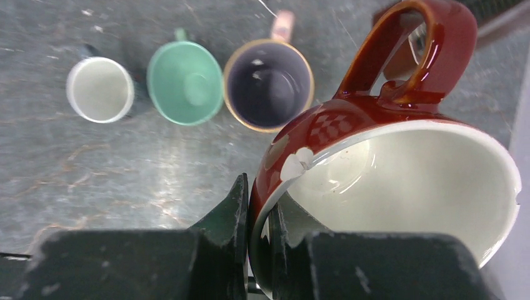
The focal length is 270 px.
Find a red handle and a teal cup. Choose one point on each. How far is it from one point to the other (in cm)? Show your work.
Red handle: pixel (449, 20), depth ~ 8.2 cm
Teal cup: pixel (184, 74), depth ~ 35.7 cm
Gap in the image plane ~ 17.3 cm
Depth gap = 35.7 - 8.2 = 27.5 cm
Distance = sqrt(gap in the image plane**2 + depth gap**2) = sqrt(17.3**2 + 27.5**2) = 32.5 cm
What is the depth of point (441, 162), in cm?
12.4
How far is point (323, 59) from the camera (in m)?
0.367
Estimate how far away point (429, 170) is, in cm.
13.3
